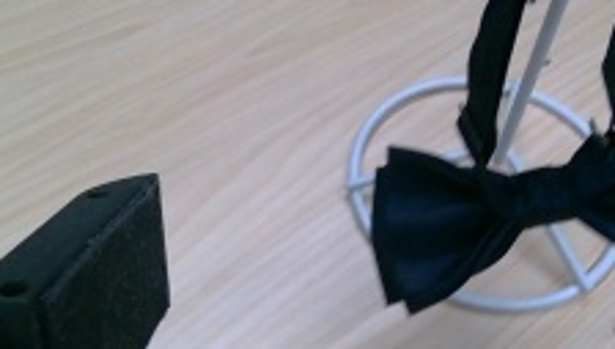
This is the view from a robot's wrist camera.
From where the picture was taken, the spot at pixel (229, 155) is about 305 mm away.
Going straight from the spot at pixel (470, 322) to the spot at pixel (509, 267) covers 34 mm.
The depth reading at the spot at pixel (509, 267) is 264 mm.
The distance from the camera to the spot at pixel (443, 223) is 180 mm.
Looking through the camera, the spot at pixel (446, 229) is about 181 mm away.
